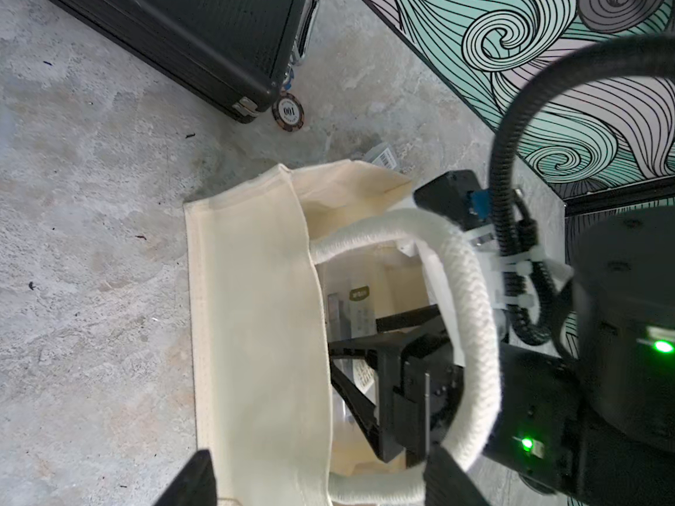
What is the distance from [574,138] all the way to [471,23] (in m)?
0.332

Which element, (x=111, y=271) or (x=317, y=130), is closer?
(x=111, y=271)

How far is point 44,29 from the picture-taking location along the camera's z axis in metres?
0.272

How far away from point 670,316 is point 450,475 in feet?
0.299

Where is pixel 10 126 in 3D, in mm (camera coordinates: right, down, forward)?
(-224, -81, 254)

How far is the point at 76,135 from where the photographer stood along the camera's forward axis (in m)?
0.279

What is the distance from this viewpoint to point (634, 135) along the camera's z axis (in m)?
0.740

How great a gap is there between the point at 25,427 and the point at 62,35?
0.261m

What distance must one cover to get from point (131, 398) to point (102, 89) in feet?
0.732

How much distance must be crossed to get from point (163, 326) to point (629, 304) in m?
0.293

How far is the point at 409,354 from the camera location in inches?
8.45

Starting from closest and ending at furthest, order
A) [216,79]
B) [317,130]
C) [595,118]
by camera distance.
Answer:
[216,79] → [317,130] → [595,118]

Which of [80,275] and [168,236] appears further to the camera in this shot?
[168,236]

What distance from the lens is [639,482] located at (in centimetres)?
15.9

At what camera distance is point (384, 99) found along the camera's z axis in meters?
0.532

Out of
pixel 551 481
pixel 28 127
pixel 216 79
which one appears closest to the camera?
pixel 551 481

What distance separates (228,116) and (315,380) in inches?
9.74

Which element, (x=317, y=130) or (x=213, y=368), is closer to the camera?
(x=213, y=368)

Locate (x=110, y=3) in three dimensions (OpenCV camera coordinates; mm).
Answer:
(-165, -169, 269)

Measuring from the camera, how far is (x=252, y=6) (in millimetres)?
332

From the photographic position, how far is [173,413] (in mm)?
305

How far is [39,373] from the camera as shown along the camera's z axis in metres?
0.252

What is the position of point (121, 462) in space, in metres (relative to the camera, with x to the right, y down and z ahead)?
(-0.155, 0.140, 0.278)
